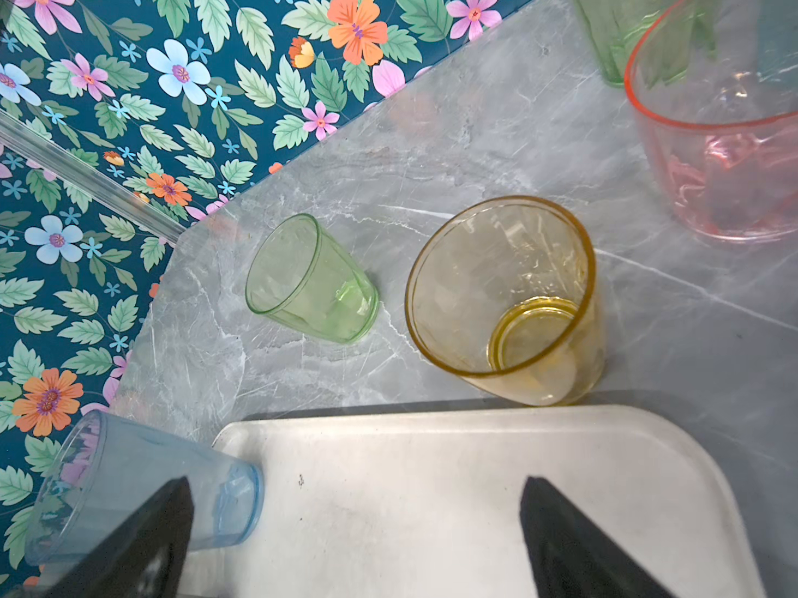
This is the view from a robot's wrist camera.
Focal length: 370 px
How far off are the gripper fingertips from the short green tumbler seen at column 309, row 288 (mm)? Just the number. 178
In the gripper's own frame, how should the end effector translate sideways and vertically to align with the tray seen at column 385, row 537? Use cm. right: 2.2, down: 14.9
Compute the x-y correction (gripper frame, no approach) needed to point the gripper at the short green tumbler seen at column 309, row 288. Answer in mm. left: 28, down: 32
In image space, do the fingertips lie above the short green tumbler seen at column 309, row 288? no
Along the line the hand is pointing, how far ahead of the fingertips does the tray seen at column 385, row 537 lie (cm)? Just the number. 7.8
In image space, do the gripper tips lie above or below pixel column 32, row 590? above
